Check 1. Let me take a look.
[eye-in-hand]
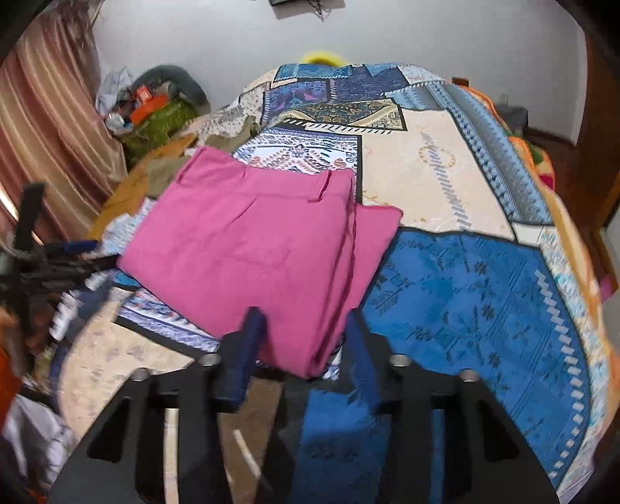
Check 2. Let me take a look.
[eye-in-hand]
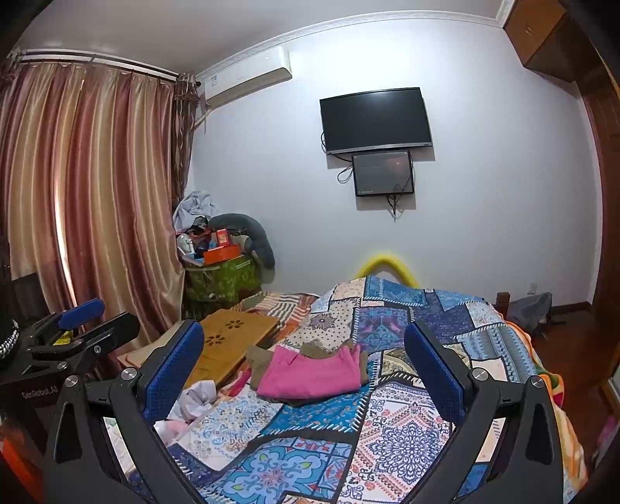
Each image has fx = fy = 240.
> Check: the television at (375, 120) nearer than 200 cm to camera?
yes
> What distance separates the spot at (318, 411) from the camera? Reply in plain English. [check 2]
The depth of the spot at (318, 411) is 40.2 cm.
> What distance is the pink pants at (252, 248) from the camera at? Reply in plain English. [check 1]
The pink pants at (252, 248) sit 15.9 cm from the camera.
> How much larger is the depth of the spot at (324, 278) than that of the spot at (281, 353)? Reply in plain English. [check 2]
The depth of the spot at (324, 278) minus the depth of the spot at (281, 353) comes out to 119.4 cm.
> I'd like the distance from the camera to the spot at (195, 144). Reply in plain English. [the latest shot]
Along the camera's viewing axis, the spot at (195, 144) is 201.9 cm out.
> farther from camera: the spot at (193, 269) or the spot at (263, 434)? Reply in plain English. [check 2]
Comparing how far the spot at (193, 269) and the spot at (263, 434) are from the camera, the farther is the spot at (193, 269).
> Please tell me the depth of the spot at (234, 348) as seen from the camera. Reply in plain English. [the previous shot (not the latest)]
The estimated depth of the spot at (234, 348) from the camera is 8.3 cm.
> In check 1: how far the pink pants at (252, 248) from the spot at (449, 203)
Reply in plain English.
As the crow flies, the pink pants at (252, 248) to the spot at (449, 203) is 19.6 cm.
